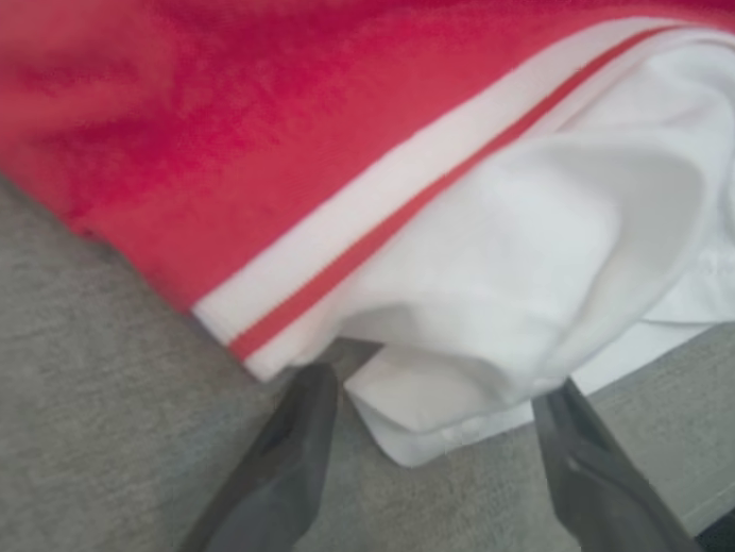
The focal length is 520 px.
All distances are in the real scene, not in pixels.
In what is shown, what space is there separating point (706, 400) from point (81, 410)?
144 mm

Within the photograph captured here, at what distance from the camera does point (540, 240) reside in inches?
2.89

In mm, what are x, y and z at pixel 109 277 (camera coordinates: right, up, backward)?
(-44, 0, -98)

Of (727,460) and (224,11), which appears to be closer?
(224,11)

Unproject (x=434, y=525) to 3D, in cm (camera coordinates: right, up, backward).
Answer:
(1.4, -5.2, -10.7)

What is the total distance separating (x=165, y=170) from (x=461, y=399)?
0.061 metres

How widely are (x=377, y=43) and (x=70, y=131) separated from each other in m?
0.052

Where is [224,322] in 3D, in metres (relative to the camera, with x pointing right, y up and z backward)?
(-0.022, -0.008, -0.088)

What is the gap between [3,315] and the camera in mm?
93

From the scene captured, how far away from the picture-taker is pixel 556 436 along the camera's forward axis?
0.262 feet

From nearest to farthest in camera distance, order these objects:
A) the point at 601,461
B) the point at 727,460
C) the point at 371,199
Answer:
the point at 601,461, the point at 371,199, the point at 727,460

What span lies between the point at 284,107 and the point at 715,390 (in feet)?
0.425

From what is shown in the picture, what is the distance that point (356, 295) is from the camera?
0.264 ft

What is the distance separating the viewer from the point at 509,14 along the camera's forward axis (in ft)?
0.349

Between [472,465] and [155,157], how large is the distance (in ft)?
0.278

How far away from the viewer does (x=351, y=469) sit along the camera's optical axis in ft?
0.341

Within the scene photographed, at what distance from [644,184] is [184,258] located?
2.86 inches

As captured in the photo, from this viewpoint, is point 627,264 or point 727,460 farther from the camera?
point 727,460

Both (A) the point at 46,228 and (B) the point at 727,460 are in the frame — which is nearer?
(A) the point at 46,228

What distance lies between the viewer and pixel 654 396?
12.5 cm

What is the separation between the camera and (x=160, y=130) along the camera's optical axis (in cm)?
9.1

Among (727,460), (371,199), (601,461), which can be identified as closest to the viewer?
(601,461)

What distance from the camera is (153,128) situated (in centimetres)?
9.1
